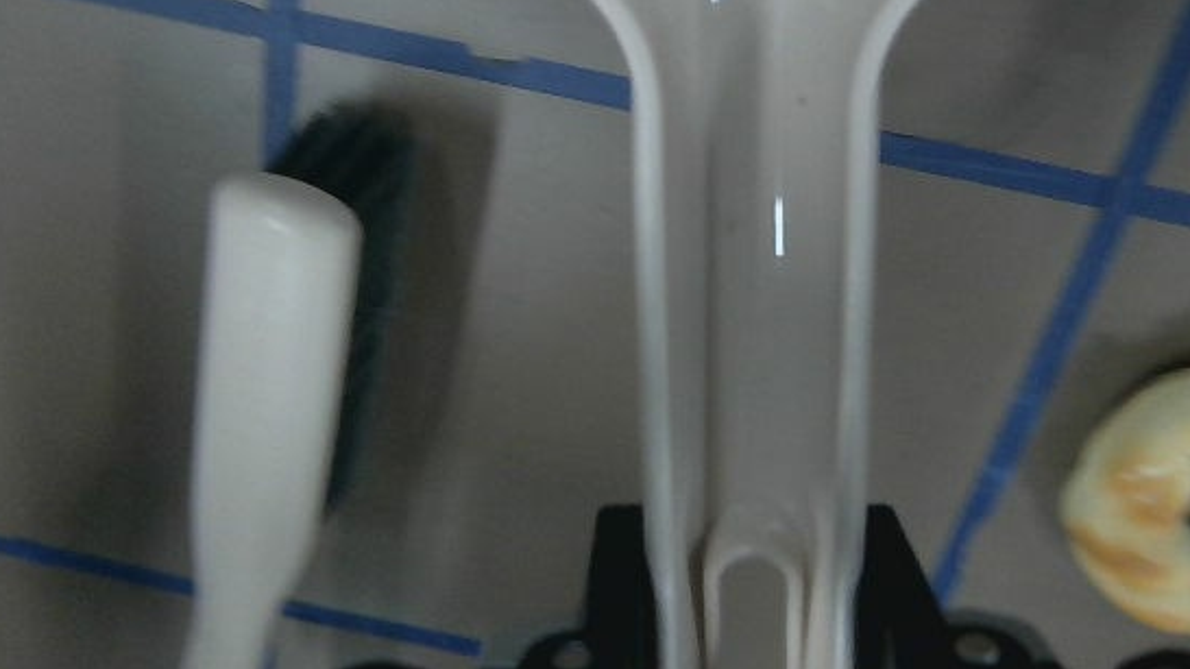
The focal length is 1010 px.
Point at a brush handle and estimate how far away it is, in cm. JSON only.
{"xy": [284, 240], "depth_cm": 24.5}
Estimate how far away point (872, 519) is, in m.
0.149
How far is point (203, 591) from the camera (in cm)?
31.0
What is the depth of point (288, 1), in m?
0.282
